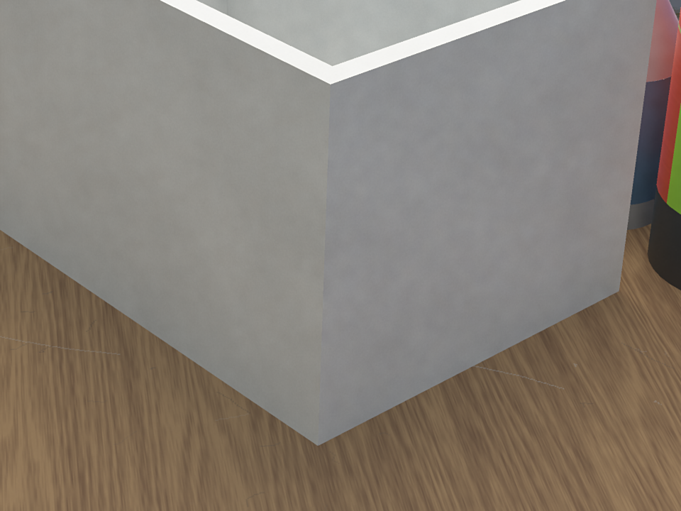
**Question:** The spot at pixel 506,117 — depth?
**Answer:** 787 mm

**Question:** Give an estimate of the distance between the spot at pixel 677,159 and the spot at pixel 325,447.
**Answer:** 234 mm

**Question:** How far from the camera would you say the spot at pixel 140,368 is?
**Answer:** 834 mm

**Question:** How far is the spot at pixel 203,437 from me, looking through this camera?
**Answer:** 790 mm

**Question:** What's the depth of the spot at pixel 533,281 in this frame?
**Answer:** 851 mm

**Question:** What's the distance from my viewpoint to the spot at pixel 325,447?
**Answer:** 787 mm

**Question:** At what distance from the camera does the spot at pixel 223,356 appear?
**Answer:** 820 mm

